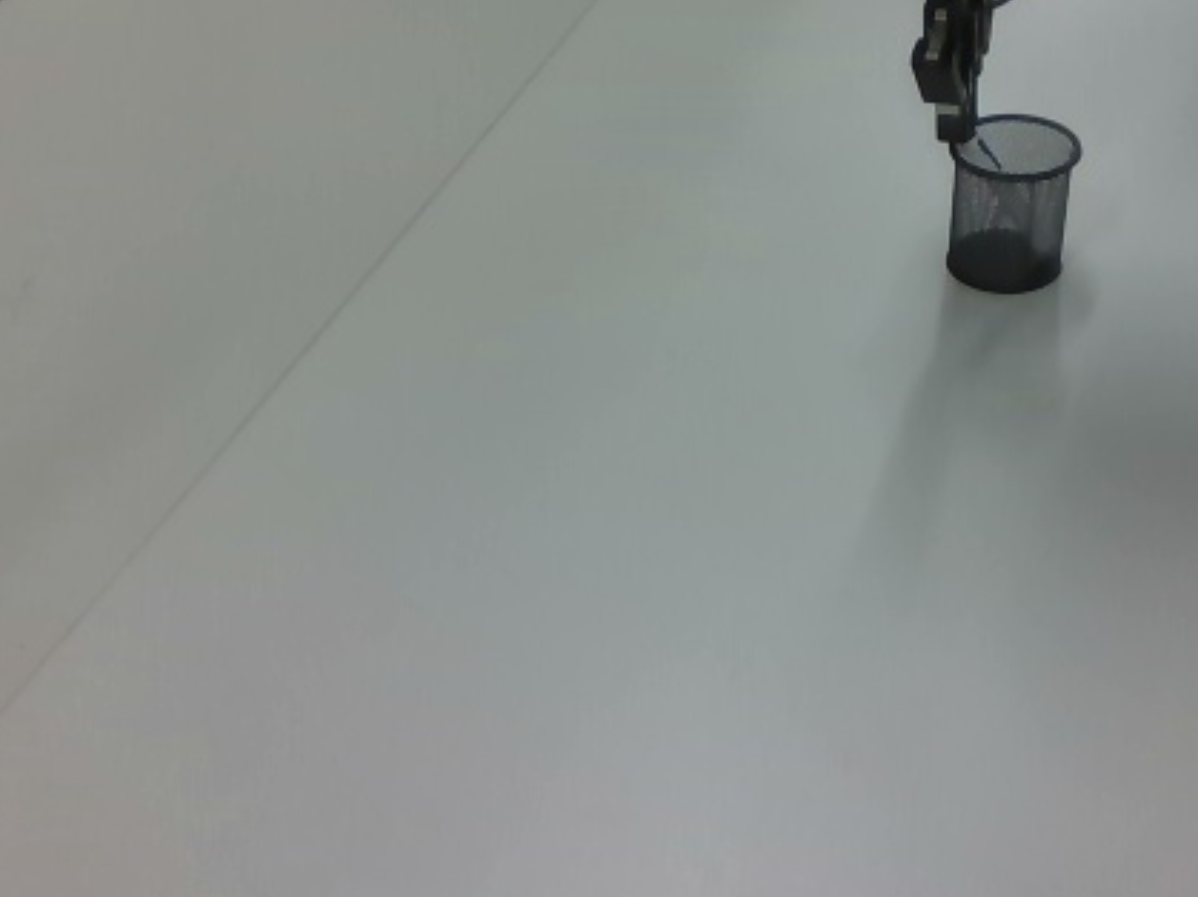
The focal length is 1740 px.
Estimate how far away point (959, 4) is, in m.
1.126
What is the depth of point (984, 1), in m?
1.162
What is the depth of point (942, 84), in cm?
114.5
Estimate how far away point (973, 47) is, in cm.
115.5
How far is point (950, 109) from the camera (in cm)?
119.5
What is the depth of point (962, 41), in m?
1.150
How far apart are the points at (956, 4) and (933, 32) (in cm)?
2.3
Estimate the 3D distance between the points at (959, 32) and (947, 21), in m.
0.013
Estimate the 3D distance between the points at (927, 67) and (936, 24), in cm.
2.9
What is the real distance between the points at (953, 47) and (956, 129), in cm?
6.8
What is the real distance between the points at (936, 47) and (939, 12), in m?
0.024
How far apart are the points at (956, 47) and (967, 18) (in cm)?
2.0
